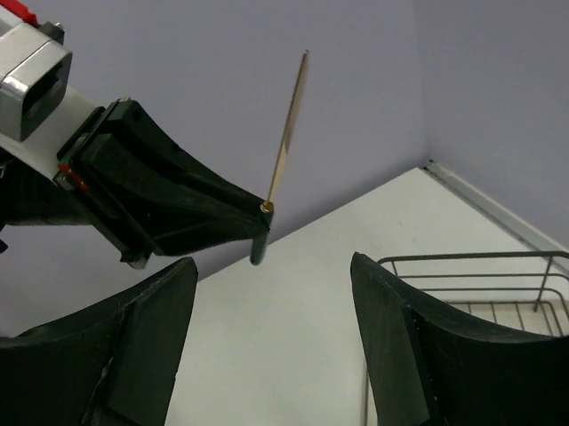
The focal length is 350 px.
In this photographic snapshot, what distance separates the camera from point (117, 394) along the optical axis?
0.259ft

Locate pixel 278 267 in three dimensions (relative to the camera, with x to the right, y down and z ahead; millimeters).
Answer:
(-16, 110, 743)

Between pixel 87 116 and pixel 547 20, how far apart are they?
1.698ft

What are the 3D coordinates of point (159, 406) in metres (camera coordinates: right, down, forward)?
(-0.038, 0.057, 0.104)

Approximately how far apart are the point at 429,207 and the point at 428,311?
27.24 inches

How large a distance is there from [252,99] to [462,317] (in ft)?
1.98

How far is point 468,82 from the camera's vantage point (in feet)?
1.97

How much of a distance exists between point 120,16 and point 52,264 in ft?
1.58

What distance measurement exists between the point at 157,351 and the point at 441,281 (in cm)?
56.6

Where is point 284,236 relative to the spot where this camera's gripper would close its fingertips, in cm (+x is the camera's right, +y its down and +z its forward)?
(0.0, 3.1, 69.3)

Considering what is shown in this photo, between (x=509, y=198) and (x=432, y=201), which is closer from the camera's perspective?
(x=509, y=198)

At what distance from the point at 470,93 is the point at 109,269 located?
77.7 centimetres

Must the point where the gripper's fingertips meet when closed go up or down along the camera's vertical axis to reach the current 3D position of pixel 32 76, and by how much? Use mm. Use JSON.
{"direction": "up", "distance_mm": 82}

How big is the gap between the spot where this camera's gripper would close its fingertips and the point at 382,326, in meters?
0.06

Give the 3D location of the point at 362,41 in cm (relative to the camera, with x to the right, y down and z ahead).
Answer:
(13.8, -31.8, 63.6)

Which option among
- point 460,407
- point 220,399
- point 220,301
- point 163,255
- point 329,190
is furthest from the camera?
point 329,190

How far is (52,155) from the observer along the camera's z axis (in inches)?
7.69

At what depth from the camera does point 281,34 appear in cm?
58.3

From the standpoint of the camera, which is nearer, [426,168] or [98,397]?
[98,397]

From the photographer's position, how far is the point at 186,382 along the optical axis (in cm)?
62.3

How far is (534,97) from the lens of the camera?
1.610 ft

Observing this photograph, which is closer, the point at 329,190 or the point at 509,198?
the point at 509,198

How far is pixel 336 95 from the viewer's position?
0.68 m

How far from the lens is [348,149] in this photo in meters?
0.76

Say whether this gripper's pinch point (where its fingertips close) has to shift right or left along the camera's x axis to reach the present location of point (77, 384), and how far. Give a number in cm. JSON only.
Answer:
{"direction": "left", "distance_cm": 3.3}

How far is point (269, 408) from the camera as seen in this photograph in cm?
54.3

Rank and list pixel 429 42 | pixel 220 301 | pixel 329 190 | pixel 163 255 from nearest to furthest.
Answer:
1. pixel 163 255
2. pixel 429 42
3. pixel 220 301
4. pixel 329 190
